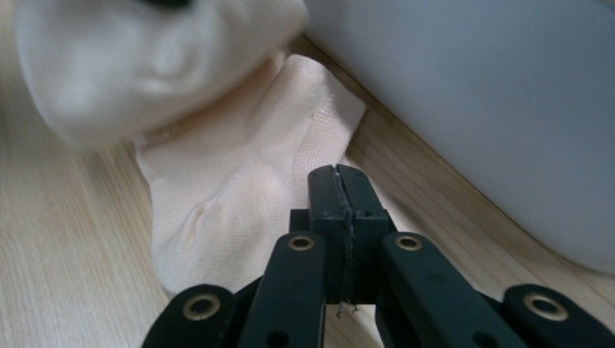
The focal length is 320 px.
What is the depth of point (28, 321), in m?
0.11
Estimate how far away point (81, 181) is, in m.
0.14
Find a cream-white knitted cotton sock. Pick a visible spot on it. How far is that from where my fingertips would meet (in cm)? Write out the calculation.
Where the fingertips would meet: at (331, 192), depth ≈ 11.2 cm
Cream-white knitted cotton sock: at (226, 170), depth ≈ 13.1 cm
Forward = object depth − fingertip depth = 13.1 − 11.2 = 1.9 cm
Right of the fingertips ≈ -4.2 cm
Down from the fingertips ≈ -0.8 cm
Straight-line distance = √(forward² + right² + down²) = √(1.9² + (-4.2)² + (-0.8)²) = 4.7 cm
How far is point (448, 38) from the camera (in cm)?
8.7
